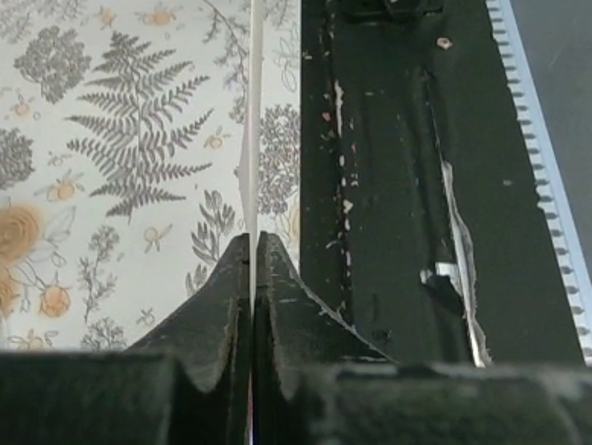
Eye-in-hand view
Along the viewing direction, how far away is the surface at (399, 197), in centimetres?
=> 35.5 cm
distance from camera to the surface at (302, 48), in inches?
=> 16.6 in
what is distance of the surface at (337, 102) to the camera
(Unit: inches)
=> 15.4 in
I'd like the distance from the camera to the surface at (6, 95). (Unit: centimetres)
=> 40.9 cm
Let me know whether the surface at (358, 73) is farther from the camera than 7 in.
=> yes
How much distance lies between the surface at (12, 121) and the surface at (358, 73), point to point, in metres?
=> 0.240 m
